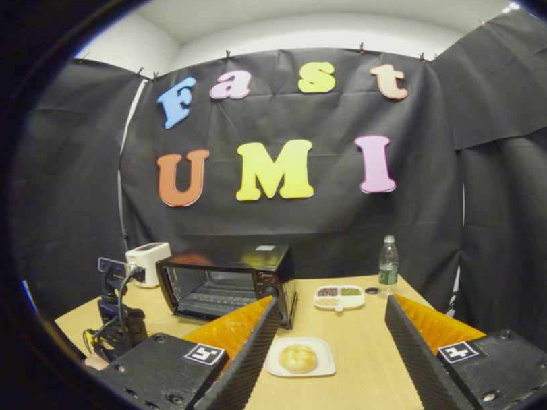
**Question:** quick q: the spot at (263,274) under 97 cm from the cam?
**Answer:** yep

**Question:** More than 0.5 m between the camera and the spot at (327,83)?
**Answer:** yep

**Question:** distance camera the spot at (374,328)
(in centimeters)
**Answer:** roughly 38.5 cm

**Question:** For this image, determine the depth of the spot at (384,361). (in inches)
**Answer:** roughly 10.4 in

